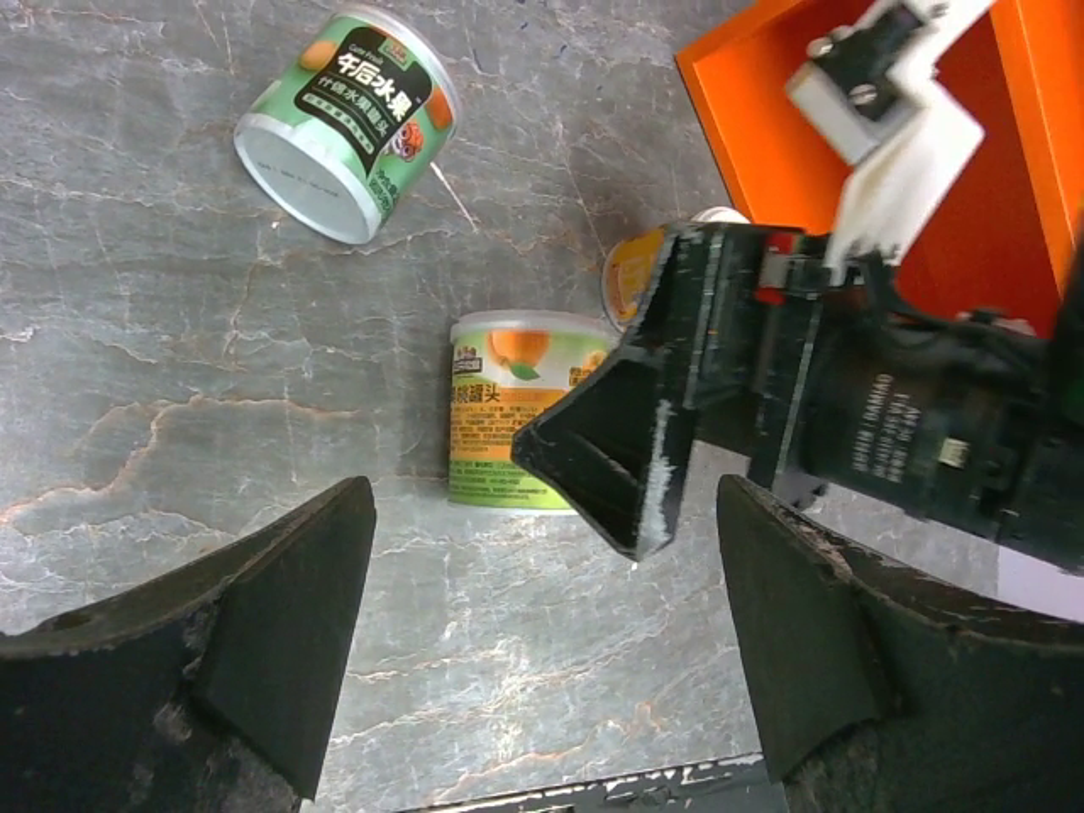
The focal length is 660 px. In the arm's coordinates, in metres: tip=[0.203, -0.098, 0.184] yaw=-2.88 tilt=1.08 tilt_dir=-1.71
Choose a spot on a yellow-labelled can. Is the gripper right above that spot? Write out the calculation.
Yellow-labelled can: at (630, 271)
Spot straight below the gripper: (308, 472)
Error right in the picture ≈ 0.168 m
Error up in the picture ≈ 0.109 m
Picture right, in the arm's axes = (cos(yaw), sin(yaw)) = (cos(-2.88), sin(-2.88)) = (-0.966, -0.259)
Picture up, in the arm's axes = (-sin(yaw), cos(yaw)) = (0.259, -0.966)
Move = error right × picture right + error up × picture up = 0.168 × (-0.966, -0.259) + 0.109 × (0.259, -0.966) = (-0.134, -0.149) m
Target = tip + move = (0.203, -0.098) + (-0.134, -0.149) = (0.069, -0.247) m
Length of the move = √((-0.134)² + (-0.149)²) = 0.200 m
Lined up (within 0.02 m)? 0.200 ≥ 0.02, so no
